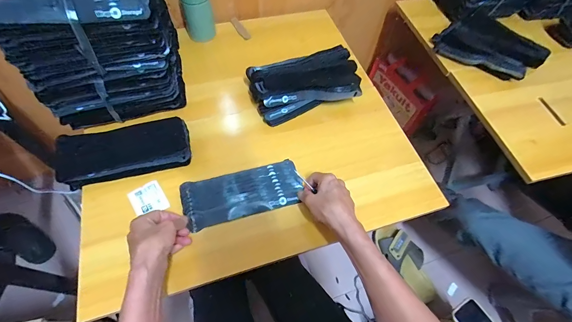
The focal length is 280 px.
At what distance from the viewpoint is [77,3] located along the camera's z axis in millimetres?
368

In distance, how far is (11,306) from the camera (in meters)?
0.850

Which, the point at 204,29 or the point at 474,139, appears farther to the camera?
the point at 474,139

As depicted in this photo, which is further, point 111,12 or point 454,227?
point 454,227

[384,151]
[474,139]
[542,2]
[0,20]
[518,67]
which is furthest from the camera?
[474,139]

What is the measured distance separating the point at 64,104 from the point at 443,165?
4.113 ft

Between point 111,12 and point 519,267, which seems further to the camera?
point 519,267

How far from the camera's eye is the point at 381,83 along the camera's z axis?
104.8 centimetres

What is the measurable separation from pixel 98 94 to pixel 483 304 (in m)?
1.180

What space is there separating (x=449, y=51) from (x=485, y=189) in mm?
676

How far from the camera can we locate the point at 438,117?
3.499ft

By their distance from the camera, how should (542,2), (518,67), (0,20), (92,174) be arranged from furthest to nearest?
(542,2)
(518,67)
(92,174)
(0,20)

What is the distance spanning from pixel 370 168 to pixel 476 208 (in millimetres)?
344

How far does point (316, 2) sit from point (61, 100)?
649 mm

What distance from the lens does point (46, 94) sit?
44.6 centimetres

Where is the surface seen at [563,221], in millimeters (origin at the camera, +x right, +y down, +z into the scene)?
(919, 200, 928)

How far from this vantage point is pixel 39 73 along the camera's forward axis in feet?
1.356

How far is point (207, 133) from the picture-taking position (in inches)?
22.71

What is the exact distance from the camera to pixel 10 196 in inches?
35.77

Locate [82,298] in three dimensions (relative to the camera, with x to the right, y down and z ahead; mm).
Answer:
(-287, 194, 395)

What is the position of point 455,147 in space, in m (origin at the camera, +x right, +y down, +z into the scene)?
(0.664, -0.054, 1.101)

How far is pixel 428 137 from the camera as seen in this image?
114.8 cm

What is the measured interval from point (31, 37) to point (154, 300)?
1.230ft
